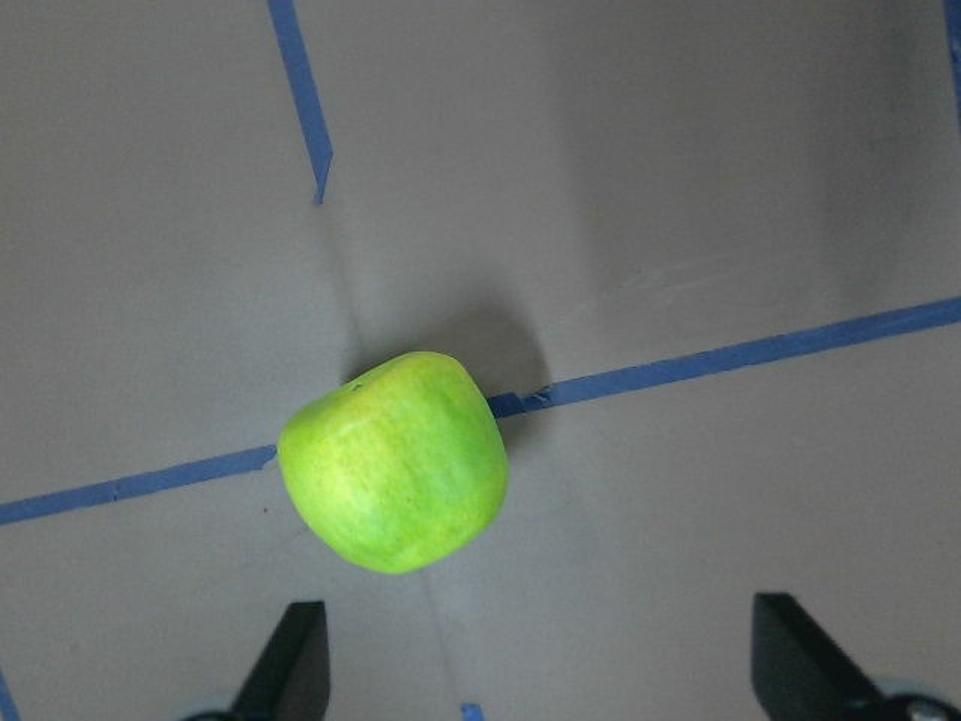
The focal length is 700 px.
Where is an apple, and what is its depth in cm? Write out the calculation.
Location: (392, 461)
Endpoints: (304, 521), (492, 416)
Size in pixels = √((492 - 304)² + (521 - 416)²) = 215 px
Actual size ≈ 7.5 cm
Distance = focal length × actual size / size in pixels = 700 × 7.5 / 215 = 24.4 cm
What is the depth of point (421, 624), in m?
0.320
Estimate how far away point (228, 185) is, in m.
0.288
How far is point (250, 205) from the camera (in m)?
0.288
